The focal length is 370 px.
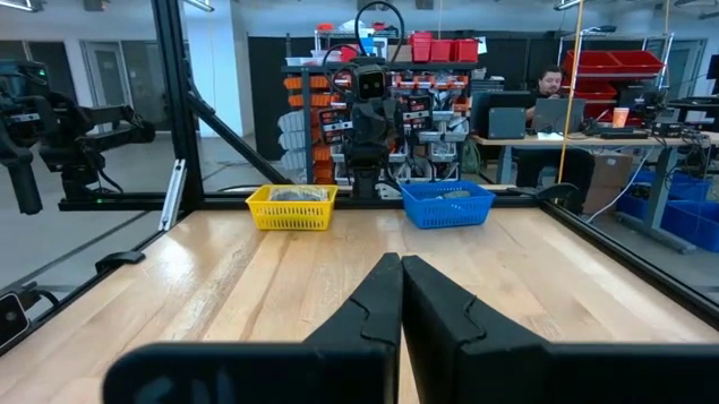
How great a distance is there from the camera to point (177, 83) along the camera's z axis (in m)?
0.703

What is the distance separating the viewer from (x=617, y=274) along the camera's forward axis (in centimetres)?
50.5

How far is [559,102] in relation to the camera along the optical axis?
2103mm

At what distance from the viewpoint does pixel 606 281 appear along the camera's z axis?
489 millimetres

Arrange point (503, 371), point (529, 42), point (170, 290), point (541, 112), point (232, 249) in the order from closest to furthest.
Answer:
1. point (503, 371)
2. point (170, 290)
3. point (232, 249)
4. point (541, 112)
5. point (529, 42)

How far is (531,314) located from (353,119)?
0.361m

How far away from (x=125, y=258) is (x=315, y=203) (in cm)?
29.7

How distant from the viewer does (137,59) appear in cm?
386.3

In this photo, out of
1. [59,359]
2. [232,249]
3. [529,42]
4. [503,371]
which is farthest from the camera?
[529,42]

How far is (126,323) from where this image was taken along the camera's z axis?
407 mm

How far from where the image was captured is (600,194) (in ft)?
8.993

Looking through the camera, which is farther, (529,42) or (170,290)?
(529,42)

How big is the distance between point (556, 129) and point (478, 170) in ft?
1.614

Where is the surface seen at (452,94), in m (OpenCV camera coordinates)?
(0.504, -0.582, 2.019)

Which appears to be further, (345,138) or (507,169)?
(507,169)

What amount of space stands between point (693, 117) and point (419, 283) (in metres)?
4.344

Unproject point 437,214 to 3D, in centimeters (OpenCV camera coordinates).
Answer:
(13.9, 2.2, 66.0)

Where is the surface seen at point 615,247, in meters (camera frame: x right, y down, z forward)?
(0.384, 0.068, 0.551)

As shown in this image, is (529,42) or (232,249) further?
(529,42)

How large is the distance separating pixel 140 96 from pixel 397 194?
13.481 ft

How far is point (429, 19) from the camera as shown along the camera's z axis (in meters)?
3.770

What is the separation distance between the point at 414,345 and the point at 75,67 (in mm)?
4983

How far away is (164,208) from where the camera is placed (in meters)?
0.682
